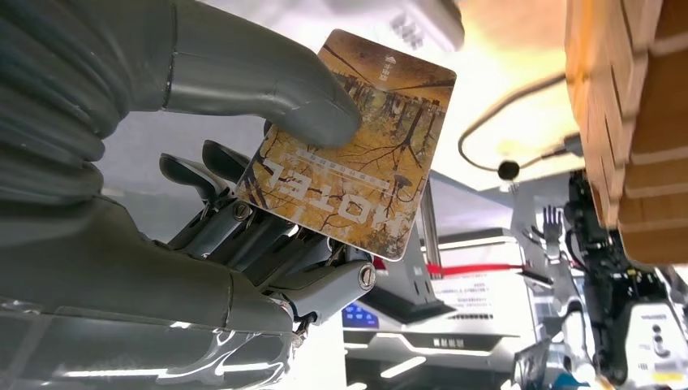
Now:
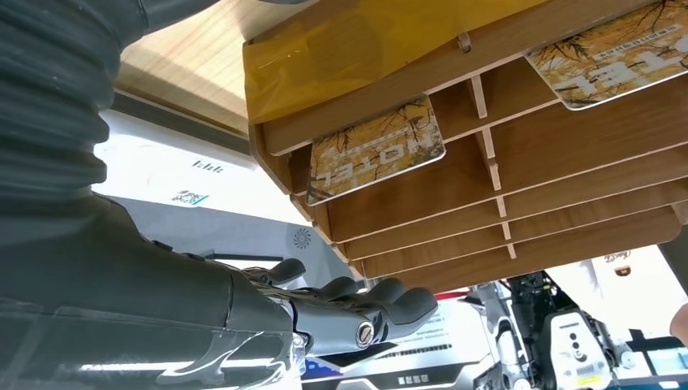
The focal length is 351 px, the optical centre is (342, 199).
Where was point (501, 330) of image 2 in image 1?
[571, 310]
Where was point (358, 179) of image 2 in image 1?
moved
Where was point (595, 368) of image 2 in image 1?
[677, 366]
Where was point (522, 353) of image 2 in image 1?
[590, 337]
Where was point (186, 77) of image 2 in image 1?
out of view
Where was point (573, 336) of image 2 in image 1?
[656, 329]
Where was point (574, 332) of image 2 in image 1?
[659, 325]
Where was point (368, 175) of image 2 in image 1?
moved
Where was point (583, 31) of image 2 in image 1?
out of view
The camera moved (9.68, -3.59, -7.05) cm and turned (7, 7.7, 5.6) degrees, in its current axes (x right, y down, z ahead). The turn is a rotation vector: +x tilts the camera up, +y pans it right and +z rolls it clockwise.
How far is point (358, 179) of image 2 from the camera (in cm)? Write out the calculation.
In image 1: it moved, so can't triangulate
Estimated depth: about 12.7 cm
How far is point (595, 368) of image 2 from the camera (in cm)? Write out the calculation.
In image 1: (677, 366)
Lens distortion: small
Corrected for the turn = (677, 366) rotated by (-7, -7.7, -5.6) degrees = (628, 369)
Parallax in x = 628 - 595 = 33 px
Pixels from centre = 628 - 342 = 286 px
Depth = (focal length * move right - pixels from centre * move ahead) / parallax = (351 * 9.68 - 286 * (-7.05)) / 33 = (3397.68 - (-2016.3)) / 33 = 5413.98 / 33 = 164.1 cm
